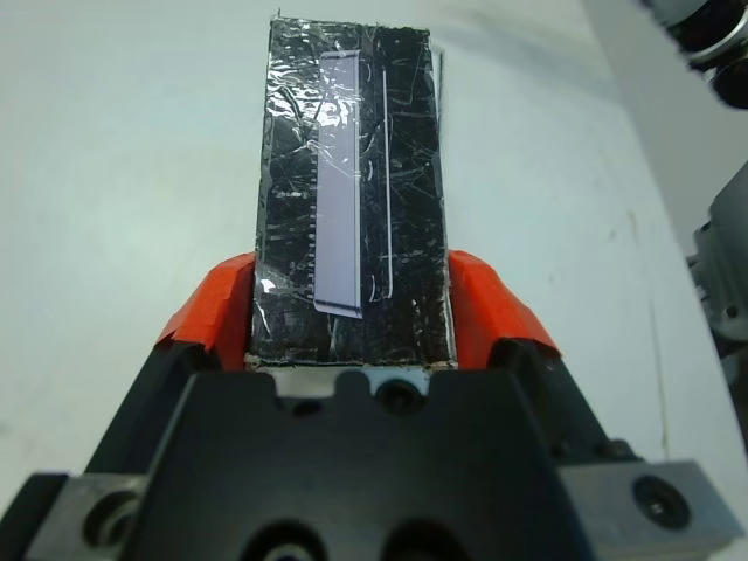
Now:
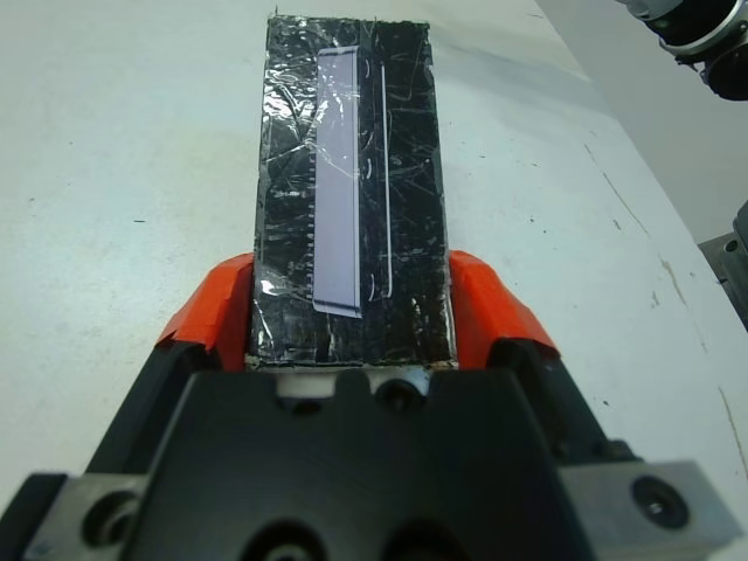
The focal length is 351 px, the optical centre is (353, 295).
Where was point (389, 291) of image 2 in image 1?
moved
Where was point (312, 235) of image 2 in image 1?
moved
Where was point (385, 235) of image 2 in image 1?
moved
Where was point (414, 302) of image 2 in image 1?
moved
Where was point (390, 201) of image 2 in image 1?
moved
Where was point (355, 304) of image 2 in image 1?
moved
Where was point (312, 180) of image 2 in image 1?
moved
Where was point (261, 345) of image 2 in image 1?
moved
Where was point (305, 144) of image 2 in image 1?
moved
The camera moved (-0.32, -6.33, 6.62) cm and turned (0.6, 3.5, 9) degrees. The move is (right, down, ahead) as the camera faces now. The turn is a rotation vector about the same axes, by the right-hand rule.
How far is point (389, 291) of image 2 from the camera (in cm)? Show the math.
Match in image 1: it moved, so can't triangulate
Depth: about 10.8 cm
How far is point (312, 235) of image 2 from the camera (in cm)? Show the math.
Match in image 1: it moved, so can't triangulate
Depth: about 11.3 cm
